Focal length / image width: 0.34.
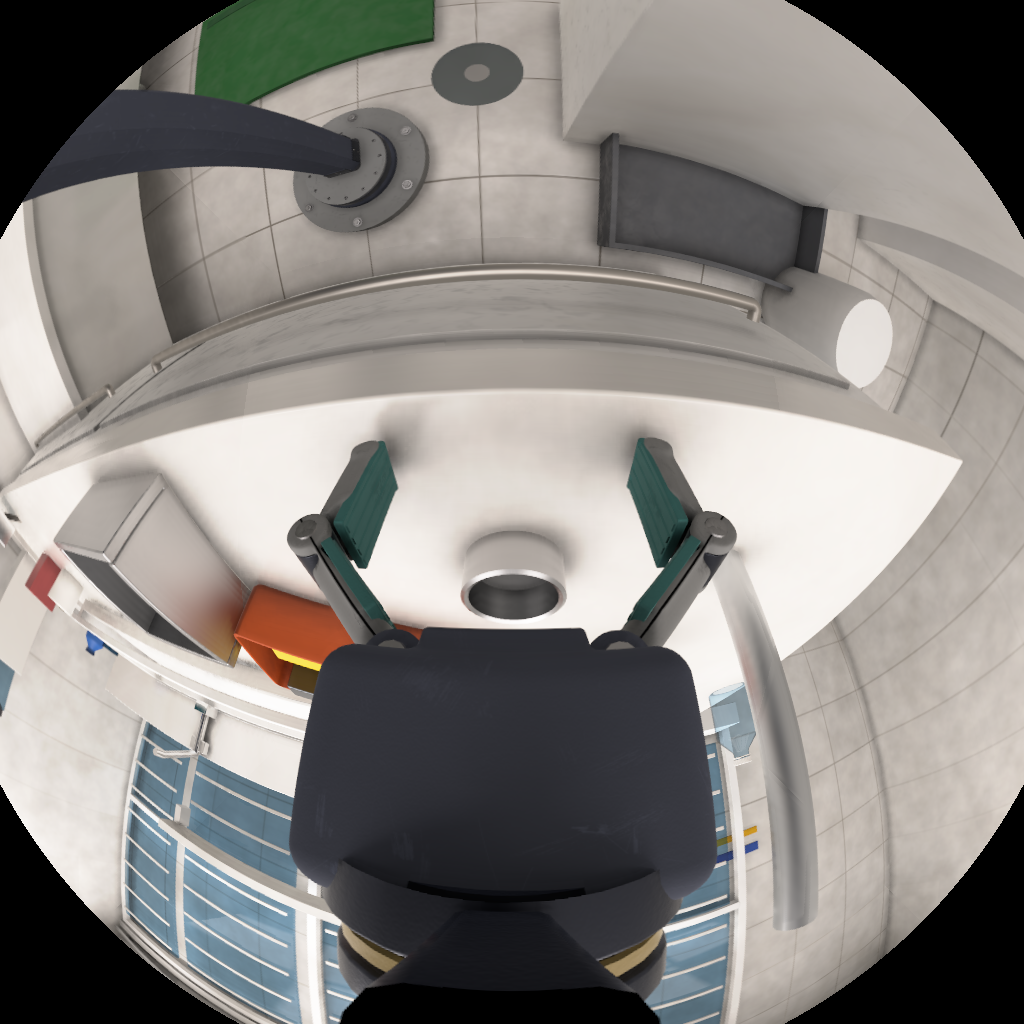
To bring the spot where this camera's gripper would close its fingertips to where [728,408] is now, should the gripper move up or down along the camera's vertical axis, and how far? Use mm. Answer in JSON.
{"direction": "up", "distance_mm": 23}

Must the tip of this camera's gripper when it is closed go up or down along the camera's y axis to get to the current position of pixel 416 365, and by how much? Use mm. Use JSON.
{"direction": "up", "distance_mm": 46}

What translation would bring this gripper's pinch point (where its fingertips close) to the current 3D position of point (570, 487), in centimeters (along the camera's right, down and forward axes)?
(2.7, 0.9, 2.1)

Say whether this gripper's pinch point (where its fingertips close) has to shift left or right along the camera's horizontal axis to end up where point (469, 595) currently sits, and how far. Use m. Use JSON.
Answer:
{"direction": "left", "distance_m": 0.023}

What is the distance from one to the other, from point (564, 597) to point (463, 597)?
5.3cm

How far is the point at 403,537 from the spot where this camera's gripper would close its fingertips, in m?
0.082

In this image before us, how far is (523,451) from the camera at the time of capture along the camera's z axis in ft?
0.468

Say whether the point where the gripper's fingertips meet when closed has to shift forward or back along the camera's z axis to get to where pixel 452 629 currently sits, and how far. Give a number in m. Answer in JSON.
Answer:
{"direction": "back", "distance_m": 0.071}

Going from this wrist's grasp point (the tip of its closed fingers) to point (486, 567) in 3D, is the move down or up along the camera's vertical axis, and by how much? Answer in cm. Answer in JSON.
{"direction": "down", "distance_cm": 4.7}

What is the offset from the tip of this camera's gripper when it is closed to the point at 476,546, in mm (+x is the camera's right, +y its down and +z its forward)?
(-18, 38, 45)

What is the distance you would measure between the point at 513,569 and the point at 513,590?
56mm

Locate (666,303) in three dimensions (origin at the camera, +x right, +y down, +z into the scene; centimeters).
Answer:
(18.6, -25.1, 34.0)

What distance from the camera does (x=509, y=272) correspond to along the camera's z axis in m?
0.265

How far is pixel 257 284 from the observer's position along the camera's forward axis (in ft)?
2.281

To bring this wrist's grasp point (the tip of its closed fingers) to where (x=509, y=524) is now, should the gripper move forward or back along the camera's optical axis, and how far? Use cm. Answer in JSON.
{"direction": "forward", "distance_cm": 3.9}

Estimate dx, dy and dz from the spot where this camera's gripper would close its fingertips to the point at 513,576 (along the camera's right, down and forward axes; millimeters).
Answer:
(1, 58, 66)

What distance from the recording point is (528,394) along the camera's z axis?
0.407 feet

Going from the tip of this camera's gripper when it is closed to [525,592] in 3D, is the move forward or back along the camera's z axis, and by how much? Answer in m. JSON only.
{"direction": "forward", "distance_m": 0.074}

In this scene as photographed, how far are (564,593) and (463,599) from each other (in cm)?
5.3

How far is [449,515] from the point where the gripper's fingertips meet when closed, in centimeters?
5.1
